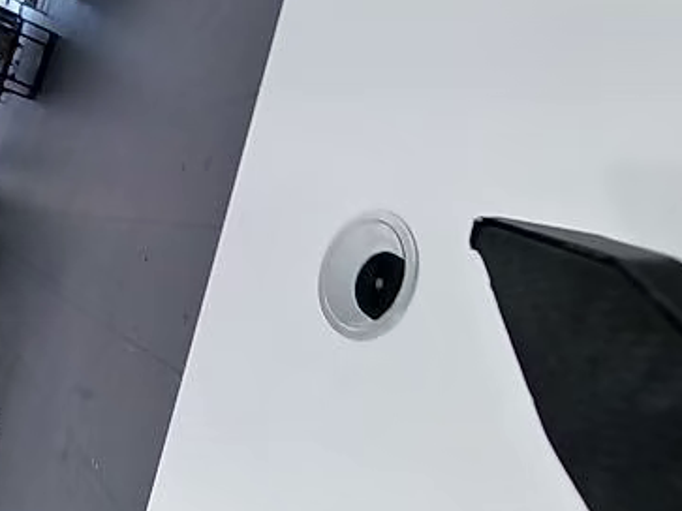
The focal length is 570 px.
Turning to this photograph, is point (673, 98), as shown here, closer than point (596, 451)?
No

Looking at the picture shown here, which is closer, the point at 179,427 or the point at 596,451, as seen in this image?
the point at 596,451

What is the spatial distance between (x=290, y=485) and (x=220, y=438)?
0.086 meters

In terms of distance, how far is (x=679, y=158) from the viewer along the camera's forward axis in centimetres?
20.7

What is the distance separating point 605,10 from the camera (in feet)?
0.809

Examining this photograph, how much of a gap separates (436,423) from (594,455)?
17.6 cm

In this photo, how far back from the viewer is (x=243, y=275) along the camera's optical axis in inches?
16.11

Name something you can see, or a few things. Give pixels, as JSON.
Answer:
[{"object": "round metal-rimmed cable port", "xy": [369, 278]}]

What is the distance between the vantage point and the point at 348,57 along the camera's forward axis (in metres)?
0.387

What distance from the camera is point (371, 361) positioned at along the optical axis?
28.6 centimetres

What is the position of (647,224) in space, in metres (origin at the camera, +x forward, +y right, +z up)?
(0.209, 0.100, 0.011)

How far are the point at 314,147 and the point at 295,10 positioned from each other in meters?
0.159

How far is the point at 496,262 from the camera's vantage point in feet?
0.319

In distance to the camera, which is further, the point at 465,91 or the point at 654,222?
the point at 465,91

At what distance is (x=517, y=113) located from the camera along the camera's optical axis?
26.4 cm

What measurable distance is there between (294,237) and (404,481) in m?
0.170

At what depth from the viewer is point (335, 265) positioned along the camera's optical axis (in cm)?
33.1

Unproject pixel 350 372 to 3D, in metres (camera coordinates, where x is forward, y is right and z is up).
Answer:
(0.296, 0.004, -0.059)
